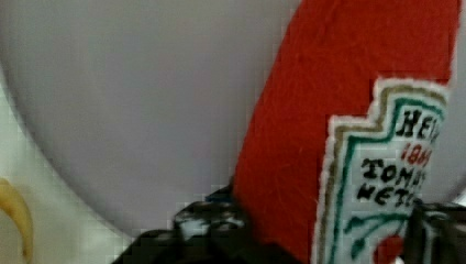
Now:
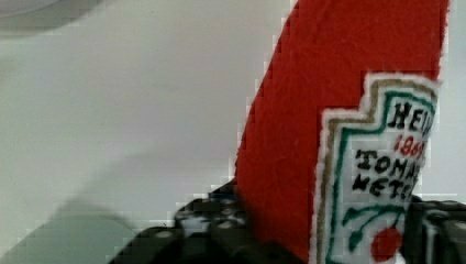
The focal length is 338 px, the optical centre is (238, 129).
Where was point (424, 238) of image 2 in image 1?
on the gripper
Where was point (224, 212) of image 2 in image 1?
on the gripper
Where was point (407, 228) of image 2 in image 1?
on the gripper
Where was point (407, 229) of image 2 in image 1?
on the gripper
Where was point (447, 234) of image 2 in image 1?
on the gripper
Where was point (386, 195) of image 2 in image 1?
moved
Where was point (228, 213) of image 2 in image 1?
on the gripper
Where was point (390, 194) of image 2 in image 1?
moved
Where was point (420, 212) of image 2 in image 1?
on the gripper
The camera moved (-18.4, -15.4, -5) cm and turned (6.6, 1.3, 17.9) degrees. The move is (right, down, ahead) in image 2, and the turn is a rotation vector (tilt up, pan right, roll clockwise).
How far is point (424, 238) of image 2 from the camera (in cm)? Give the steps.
Match in image 1: it moves with the camera, so can't triangulate
Depth by eye ≈ 11.8 cm
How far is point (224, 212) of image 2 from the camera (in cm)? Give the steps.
Match in image 1: it moves with the camera, so can't triangulate
Depth by eye ≈ 12.3 cm
